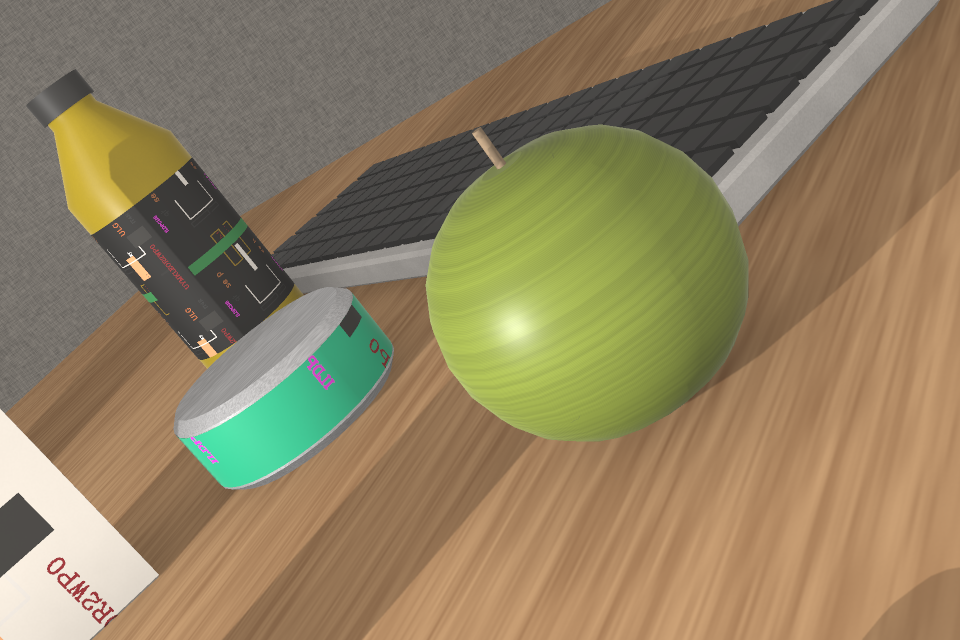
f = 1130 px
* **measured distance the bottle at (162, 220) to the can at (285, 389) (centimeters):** 19.0
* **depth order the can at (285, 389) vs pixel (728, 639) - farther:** can at (285, 389)
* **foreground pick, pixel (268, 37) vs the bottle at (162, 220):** bottle at (162, 220)
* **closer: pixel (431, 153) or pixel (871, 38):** pixel (871, 38)
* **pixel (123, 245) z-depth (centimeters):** 55.3
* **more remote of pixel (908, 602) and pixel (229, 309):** pixel (229, 309)
